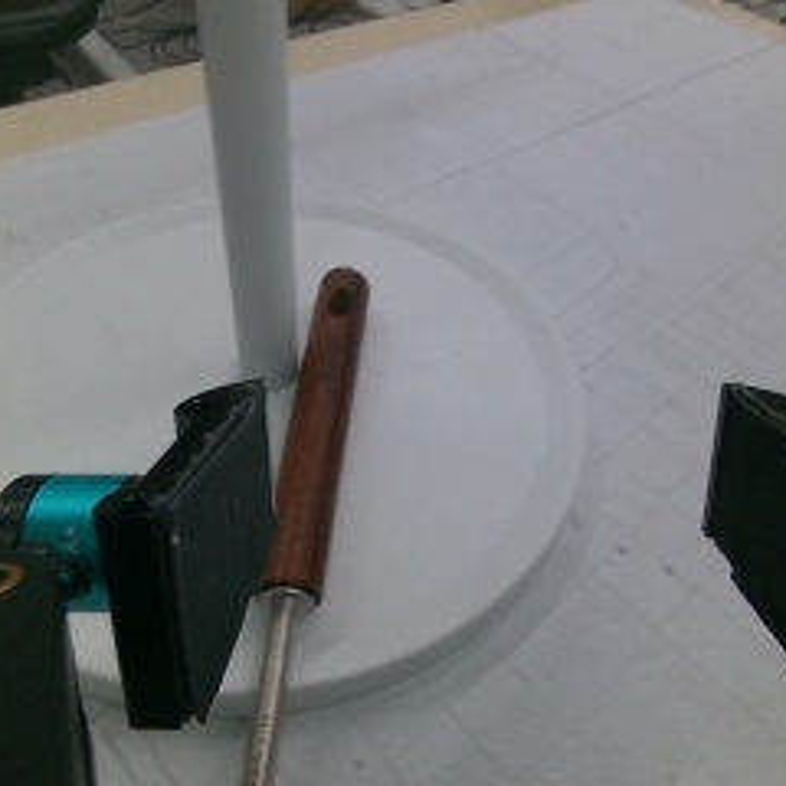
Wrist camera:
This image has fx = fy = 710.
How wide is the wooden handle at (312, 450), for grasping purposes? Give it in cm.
about 1.6 centimetres

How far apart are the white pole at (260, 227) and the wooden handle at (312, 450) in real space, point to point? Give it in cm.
about 6.2 centimetres

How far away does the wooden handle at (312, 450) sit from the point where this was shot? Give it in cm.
about 19.8 centimetres

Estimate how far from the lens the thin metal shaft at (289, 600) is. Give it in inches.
about 6.7 inches

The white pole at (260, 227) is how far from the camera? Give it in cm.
about 18.5 centimetres

